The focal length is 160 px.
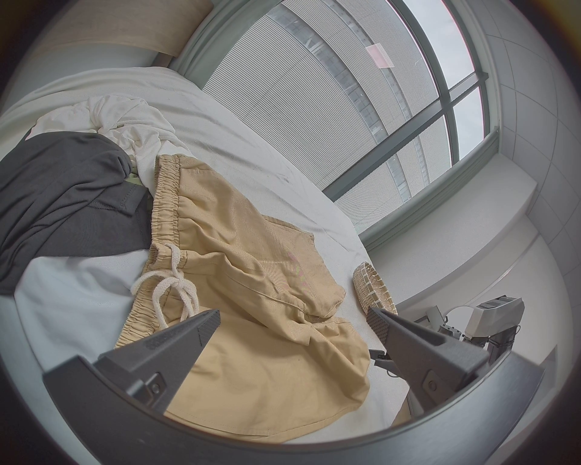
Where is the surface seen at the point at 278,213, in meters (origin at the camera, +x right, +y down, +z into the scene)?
(-0.031, -0.054, 0.447)

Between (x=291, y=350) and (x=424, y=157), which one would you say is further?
(x=424, y=157)

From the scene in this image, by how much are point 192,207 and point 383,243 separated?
6.851 feet

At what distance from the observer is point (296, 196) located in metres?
0.659

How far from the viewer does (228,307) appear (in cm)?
17.8

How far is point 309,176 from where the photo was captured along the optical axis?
1349 millimetres

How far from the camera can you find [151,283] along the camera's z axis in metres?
0.113

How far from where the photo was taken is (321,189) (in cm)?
147.1

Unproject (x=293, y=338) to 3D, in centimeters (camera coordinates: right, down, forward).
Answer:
(0.7, 14.9, 19.6)

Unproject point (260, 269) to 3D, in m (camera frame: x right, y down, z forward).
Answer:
(-0.034, 0.044, 0.182)

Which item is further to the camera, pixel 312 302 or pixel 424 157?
pixel 424 157

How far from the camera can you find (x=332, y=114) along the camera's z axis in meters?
0.989

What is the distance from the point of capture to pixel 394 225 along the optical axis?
1.614 metres

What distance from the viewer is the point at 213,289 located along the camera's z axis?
17.3 cm

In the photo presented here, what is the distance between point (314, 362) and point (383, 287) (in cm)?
56.6

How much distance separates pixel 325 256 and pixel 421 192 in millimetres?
1681

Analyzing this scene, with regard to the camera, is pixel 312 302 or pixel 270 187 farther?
pixel 270 187

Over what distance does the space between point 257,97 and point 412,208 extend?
72.16 inches

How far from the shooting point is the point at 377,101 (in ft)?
3.026

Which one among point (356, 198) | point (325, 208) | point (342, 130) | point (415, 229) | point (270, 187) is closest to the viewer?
point (270, 187)

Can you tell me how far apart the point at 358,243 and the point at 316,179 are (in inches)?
26.96

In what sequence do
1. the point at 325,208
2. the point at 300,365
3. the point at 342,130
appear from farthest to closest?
1. the point at 342,130
2. the point at 325,208
3. the point at 300,365

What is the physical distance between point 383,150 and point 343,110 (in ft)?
1.655
